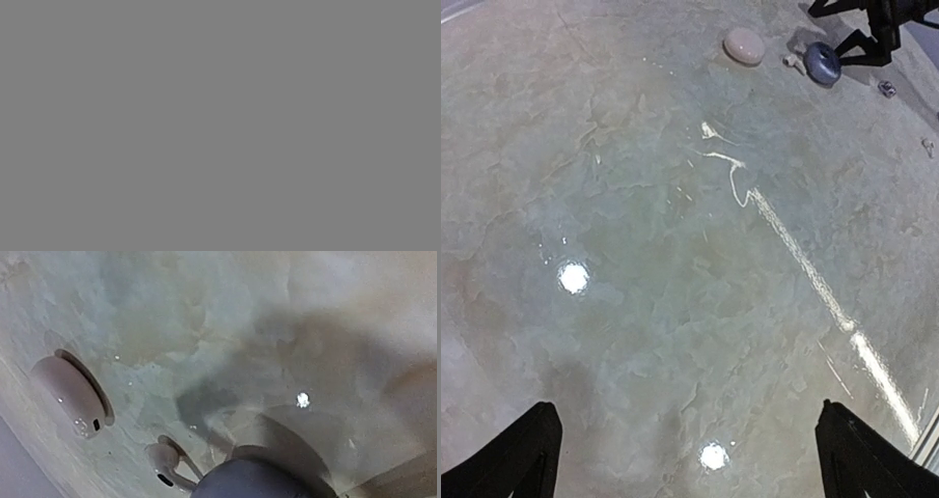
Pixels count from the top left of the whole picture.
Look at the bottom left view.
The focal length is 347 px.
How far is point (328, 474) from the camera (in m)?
0.090
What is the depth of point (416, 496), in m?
0.070
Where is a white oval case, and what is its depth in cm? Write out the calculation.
Pixel: (69, 395)
Endpoints: (38, 361), (102, 426)
Apparent span = √((102 − 38)² + (426 − 361)²) = 91 px
Real span ≈ 4.6 cm
Depth = focal length × real span ÷ apparent span = 347 × 4.6 ÷ 91 = 17.5 cm
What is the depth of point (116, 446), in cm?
20.1
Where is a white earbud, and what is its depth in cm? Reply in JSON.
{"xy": [164, 463], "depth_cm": 14.5}
